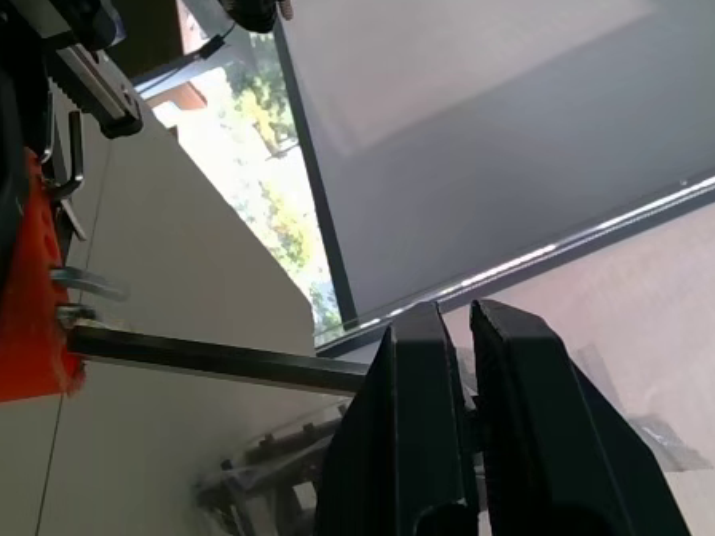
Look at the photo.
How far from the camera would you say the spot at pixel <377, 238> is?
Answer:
About 91.6 cm.
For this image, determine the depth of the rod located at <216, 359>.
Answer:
About 10.3 cm.
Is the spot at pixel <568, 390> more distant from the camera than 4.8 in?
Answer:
No.
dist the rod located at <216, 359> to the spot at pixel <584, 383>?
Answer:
About 5.8 cm.
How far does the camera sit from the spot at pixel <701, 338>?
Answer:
About 68.2 cm.
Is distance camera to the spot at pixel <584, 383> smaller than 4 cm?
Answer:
No.
